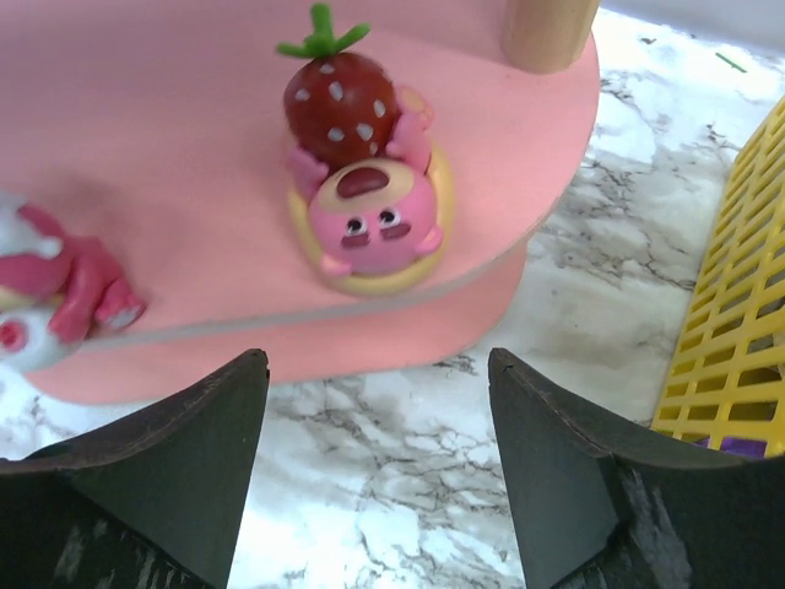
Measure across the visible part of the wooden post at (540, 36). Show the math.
Real span ≈ 2.9 cm
Edge pixels: (503, 36), (588, 36)
Apparent span = 588 - 503 = 85 px
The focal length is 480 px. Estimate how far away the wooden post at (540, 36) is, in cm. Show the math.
Distance = focal length · real span / apparent span = 480 · 2.9 / 85 = 16.4 cm
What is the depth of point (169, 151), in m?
0.184
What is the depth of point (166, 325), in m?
0.164
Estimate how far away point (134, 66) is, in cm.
19.7
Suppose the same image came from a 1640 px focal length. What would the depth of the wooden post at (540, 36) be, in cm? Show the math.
Distance = focal length · real span / apparent span = 1640 · 2.9 / 85 = 56.0 cm
